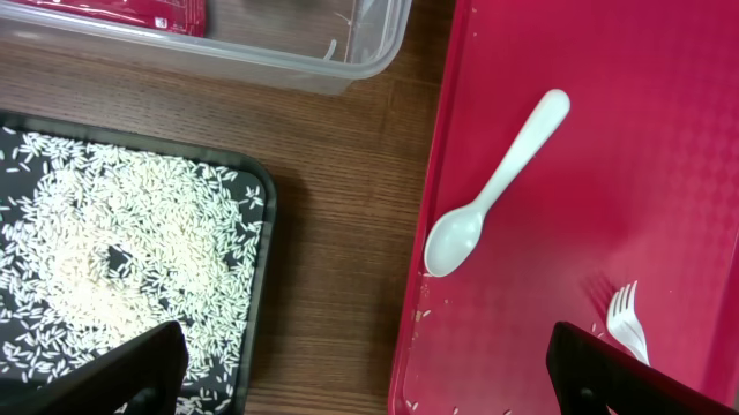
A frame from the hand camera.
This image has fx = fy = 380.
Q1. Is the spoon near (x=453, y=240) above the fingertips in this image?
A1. yes

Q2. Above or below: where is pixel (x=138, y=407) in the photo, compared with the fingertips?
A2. below

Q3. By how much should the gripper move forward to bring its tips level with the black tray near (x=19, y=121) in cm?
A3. ~13.9 cm

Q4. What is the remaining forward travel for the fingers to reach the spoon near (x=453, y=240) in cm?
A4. ~15.4 cm

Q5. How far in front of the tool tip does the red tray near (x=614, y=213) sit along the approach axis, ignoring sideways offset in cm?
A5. ~18.9 cm

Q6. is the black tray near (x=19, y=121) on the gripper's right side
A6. no

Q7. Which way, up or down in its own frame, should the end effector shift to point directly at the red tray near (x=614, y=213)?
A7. down

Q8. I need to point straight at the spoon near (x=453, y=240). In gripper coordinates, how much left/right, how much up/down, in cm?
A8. right: 5.8 cm, then down: 6.2 cm

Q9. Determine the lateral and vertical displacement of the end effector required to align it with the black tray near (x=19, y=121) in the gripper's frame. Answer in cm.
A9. left: 19.9 cm, then up: 2.4 cm

